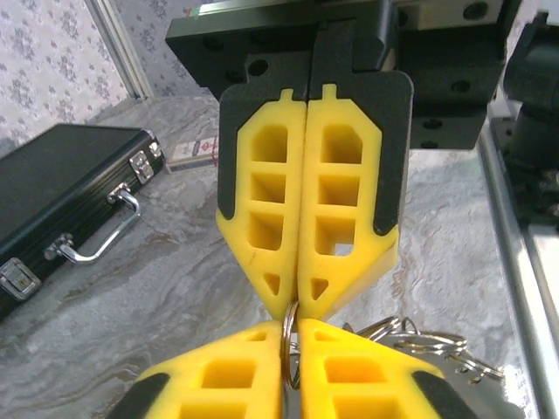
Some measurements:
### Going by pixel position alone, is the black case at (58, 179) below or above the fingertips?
Above

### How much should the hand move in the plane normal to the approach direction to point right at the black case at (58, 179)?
27.6 centimetres left; 7.1 centimetres down

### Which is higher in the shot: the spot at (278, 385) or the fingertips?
The fingertips

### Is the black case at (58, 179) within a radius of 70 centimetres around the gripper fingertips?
Yes

